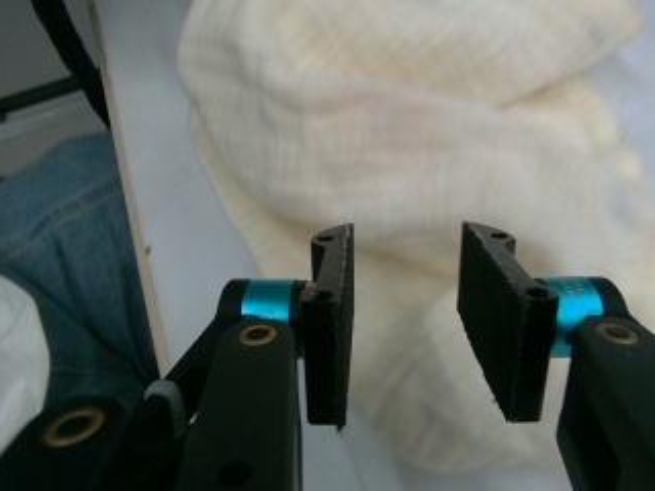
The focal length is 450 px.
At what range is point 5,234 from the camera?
0.312 metres

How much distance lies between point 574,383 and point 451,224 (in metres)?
0.105

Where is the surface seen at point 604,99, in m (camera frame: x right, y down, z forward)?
(0.124, -0.065, 0.189)

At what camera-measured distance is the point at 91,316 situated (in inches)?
12.22

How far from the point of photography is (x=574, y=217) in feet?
0.522

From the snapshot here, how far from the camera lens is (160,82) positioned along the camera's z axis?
252 millimetres

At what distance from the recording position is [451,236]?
164mm

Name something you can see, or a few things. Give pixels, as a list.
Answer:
- cloth (420, 131)

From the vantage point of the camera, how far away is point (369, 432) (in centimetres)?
13.9

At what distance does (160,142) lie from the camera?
22.8cm

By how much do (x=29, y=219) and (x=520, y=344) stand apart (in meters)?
0.339

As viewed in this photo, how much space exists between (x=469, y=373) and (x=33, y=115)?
1425mm

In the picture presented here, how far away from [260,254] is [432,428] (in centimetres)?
9.1

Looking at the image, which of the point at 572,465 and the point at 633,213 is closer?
the point at 572,465

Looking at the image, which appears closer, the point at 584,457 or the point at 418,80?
the point at 584,457

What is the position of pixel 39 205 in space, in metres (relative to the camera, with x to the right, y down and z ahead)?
(-0.196, -0.027, 0.319)

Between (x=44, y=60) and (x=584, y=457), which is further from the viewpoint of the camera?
(x=44, y=60)

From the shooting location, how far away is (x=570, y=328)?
0.232 ft
